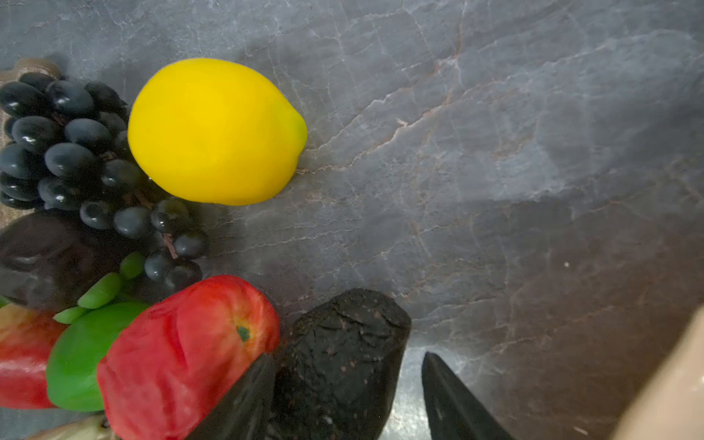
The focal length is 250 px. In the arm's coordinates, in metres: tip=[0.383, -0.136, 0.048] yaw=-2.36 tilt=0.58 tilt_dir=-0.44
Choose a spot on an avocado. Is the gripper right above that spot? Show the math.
Avocado: at (350, 320)
Where the gripper would land: (348, 365)
Error right in the image ≈ -0.001 m
Error up in the image ≈ 0.013 m
Image right, in the arm's axes = (cos(yaw), sin(yaw)) = (cos(-2.36), sin(-2.36)) = (-0.710, -0.704)
Image up, in the arm's axes = (-sin(yaw), cos(yaw)) = (0.704, -0.710)
Move = error right × image right + error up × image up = -0.001 × (-0.710, -0.704) + 0.013 × (0.704, -0.710) = (0.010, -0.009) m
Target = tip + move = (0.383, -0.136) + (0.010, -0.009) = (0.393, -0.145) m
Distance to move = √(0.010² + (-0.009)²) = 0.013 m
Lined up (within 0.02 m)? 0.013 < 0.02, so yes
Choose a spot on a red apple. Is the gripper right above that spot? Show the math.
Red apple: at (182, 343)
Where the gripper would land: (348, 365)
Error right in the image ≈ -0.064 m
Error up in the image ≈ 0.008 m
Image right, in the arm's axes = (cos(yaw), sin(yaw)) = (cos(-2.36), sin(-2.36)) = (-0.710, -0.704)
Image up, in the arm's axes = (-sin(yaw), cos(yaw)) = (0.704, -0.710)
Move = error right × image right + error up × image up = -0.064 × (-0.710, -0.704) + 0.008 × (0.704, -0.710) = (0.051, 0.039) m
Target = tip + move = (0.383, -0.136) + (0.051, 0.039) = (0.434, -0.097) m
Distance to move = √(0.051² + 0.039²) = 0.064 m
Lined up (within 0.02 m)? 0.064 ≥ 0.02, so no
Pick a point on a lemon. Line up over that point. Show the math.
Lemon: at (213, 129)
Where the gripper would land: (348, 365)
Error right in the image ≈ -0.058 m
Error up in the image ≈ 0.090 m
Image right, in the arm's axes = (cos(yaw), sin(yaw)) = (cos(-2.36), sin(-2.36)) = (-0.710, -0.704)
Image up, in the arm's axes = (-sin(yaw), cos(yaw)) = (0.704, -0.710)
Move = error right × image right + error up × image up = -0.058 × (-0.710, -0.704) + 0.090 × (0.704, -0.710) = (0.105, -0.023) m
Target = tip + move = (0.383, -0.136) + (0.105, -0.023) = (0.488, -0.159) m
Distance to move = √(0.105² + (-0.023)²) = 0.107 m
Lined up before moving (within 0.02 m)? 0.107 ≥ 0.02, so no
